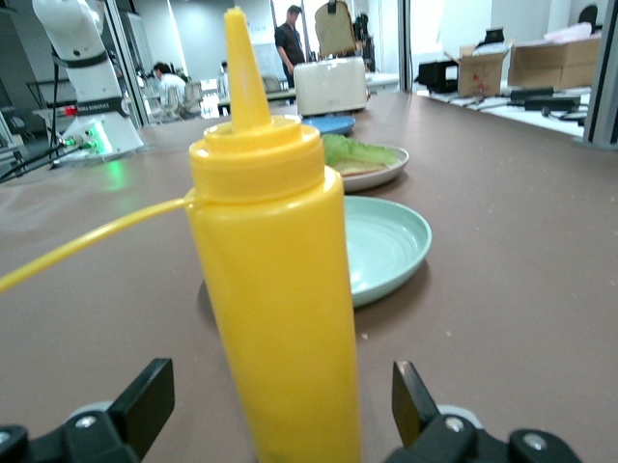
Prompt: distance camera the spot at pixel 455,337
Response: 232 mm.

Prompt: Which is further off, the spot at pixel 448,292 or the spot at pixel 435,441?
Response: The spot at pixel 448,292.

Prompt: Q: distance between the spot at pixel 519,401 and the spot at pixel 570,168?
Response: 422 mm.

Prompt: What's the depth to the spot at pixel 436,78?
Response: 1488 mm.

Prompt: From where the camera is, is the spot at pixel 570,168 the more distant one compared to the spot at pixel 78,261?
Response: Yes.

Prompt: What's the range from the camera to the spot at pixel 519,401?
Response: 185 mm.

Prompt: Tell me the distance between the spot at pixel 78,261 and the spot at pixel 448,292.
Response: 382 mm.

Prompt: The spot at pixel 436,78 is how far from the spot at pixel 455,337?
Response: 1488 mm.

